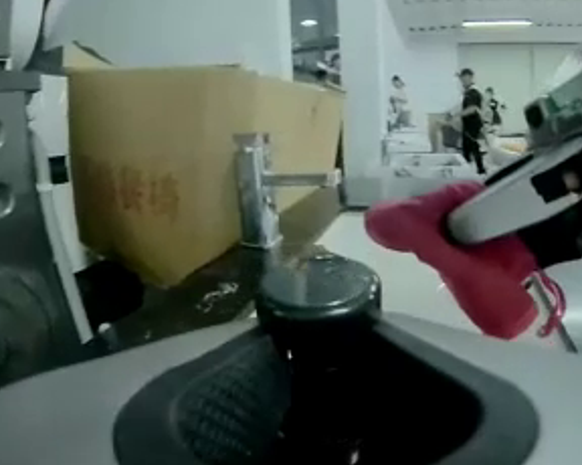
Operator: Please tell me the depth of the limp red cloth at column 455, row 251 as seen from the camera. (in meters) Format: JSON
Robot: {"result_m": 0.176}
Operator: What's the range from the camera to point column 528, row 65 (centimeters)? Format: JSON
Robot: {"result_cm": 374.1}
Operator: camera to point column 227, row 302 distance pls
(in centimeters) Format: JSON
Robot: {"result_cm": 33.1}
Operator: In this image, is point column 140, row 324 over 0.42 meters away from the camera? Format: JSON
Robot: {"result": false}
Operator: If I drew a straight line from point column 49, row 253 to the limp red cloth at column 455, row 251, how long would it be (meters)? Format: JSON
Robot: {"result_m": 0.555}
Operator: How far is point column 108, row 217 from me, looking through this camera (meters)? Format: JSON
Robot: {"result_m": 0.633}
